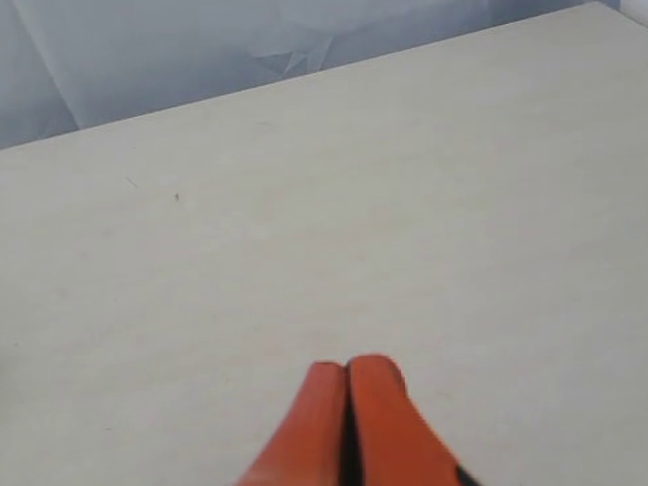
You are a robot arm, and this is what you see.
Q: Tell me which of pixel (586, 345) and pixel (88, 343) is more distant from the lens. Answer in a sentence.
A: Given pixel (586, 345) and pixel (88, 343), the farther one from the lens is pixel (88, 343).
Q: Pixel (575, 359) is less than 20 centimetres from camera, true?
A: no
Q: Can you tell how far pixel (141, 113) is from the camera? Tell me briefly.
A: From the lens, pixel (141, 113) is about 72.7 centimetres away.
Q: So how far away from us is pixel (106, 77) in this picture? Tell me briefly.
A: The depth at pixel (106, 77) is 69.9 centimetres.
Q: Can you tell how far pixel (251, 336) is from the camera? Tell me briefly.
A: Pixel (251, 336) sits 37.3 centimetres from the camera.
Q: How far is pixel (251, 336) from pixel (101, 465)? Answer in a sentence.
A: The vector from pixel (251, 336) to pixel (101, 465) has a length of 9.9 centimetres.
